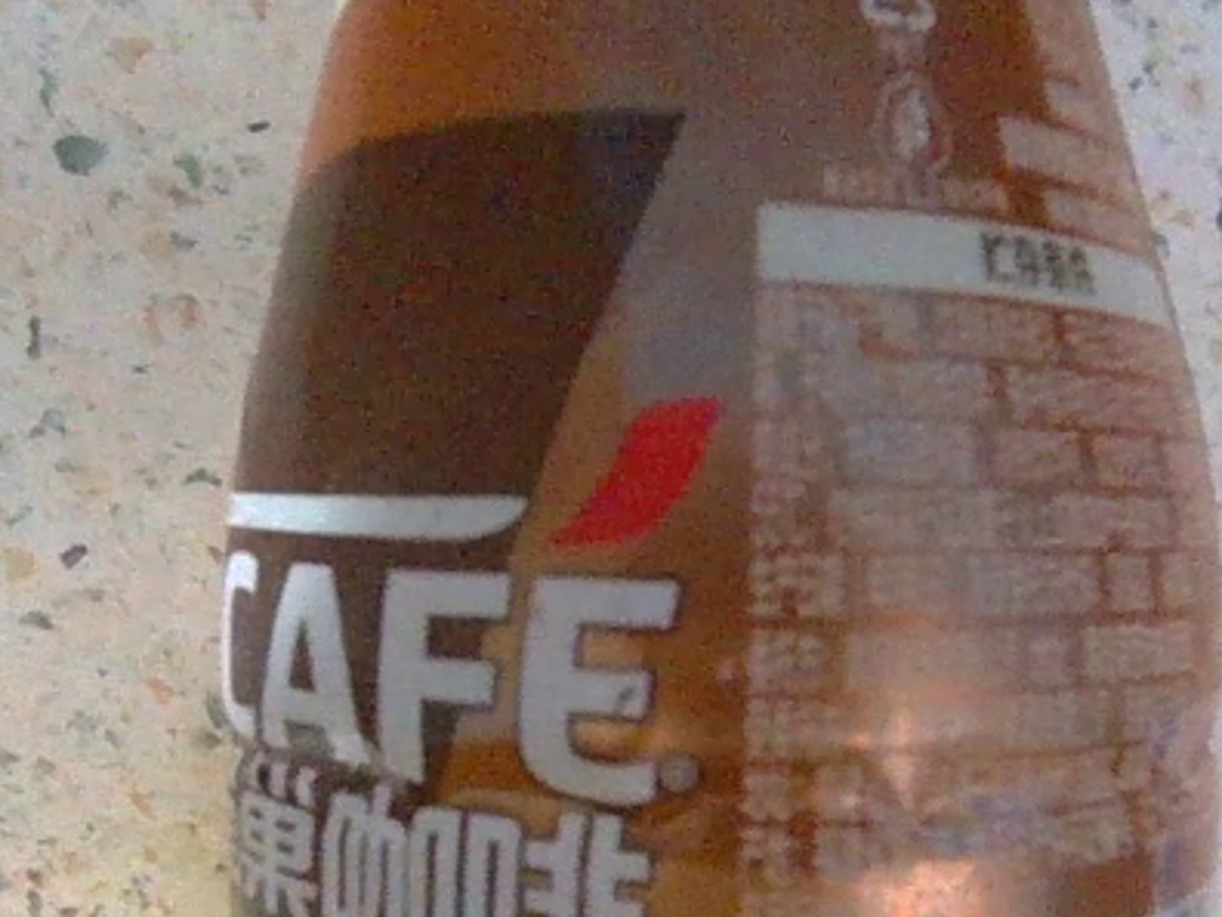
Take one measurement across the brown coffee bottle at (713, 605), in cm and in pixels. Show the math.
Physical size ≈ 5.6 cm
Opposite edges: (223, 605), (1220, 605)
Size in pixels = 1220 - 223 = 997 px
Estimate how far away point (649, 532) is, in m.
0.06
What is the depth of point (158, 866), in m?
0.10
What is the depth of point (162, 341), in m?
0.10
